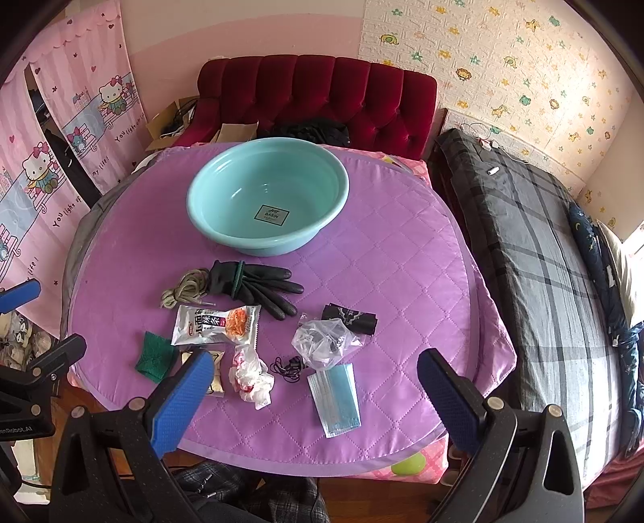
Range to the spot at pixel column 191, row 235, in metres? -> Its depth is about 0.436m.
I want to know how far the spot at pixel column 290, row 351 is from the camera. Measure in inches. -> It's roughly 13.6in from the lens.
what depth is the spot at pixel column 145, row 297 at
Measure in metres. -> Roughly 0.371m.
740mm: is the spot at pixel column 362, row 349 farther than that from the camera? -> No.
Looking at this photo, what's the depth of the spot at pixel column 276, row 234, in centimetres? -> Approximately 44.0cm.
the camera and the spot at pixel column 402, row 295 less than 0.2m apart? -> No.
